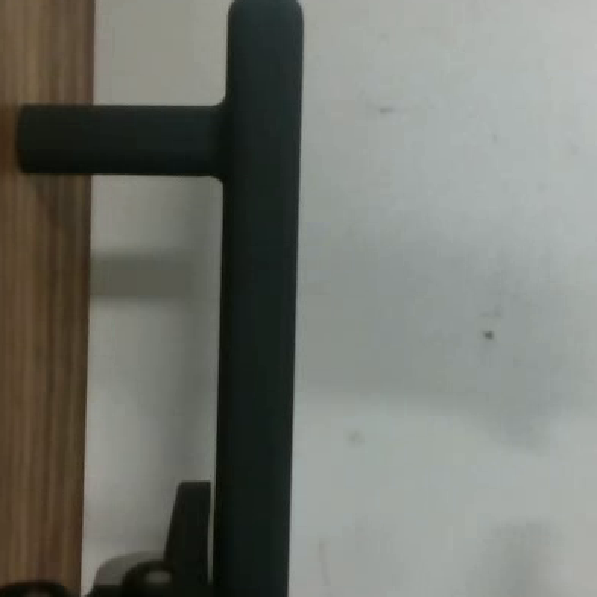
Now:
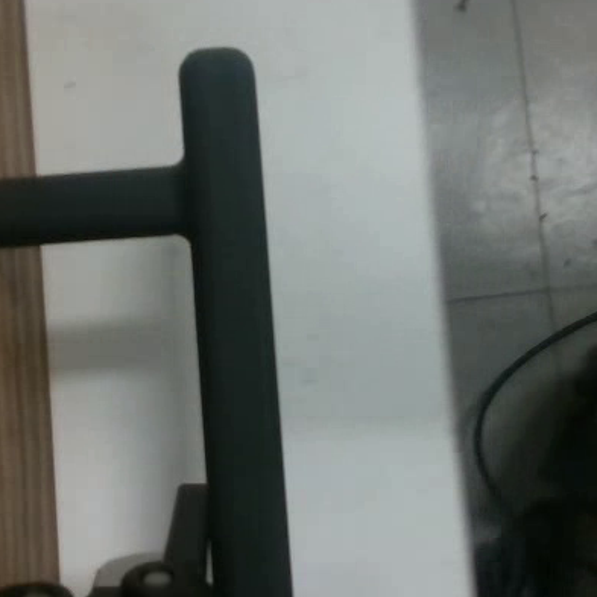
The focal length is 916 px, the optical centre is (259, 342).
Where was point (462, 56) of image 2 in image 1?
out of view
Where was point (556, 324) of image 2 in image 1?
out of view
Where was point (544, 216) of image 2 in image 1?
out of view
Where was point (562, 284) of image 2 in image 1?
out of view
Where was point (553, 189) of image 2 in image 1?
out of view
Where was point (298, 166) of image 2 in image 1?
out of view
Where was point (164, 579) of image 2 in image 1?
on the gripper
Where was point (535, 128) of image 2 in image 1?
out of view
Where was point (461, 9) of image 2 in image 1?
out of view
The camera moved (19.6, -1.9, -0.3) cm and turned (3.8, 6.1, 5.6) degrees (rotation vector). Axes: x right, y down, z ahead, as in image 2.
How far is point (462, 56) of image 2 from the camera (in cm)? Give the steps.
Match in image 1: out of view, so can't triangulate
Depth ~ 79.9 cm
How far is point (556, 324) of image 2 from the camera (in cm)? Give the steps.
Match in image 1: out of view, so can't triangulate
Depth ~ 78.3 cm
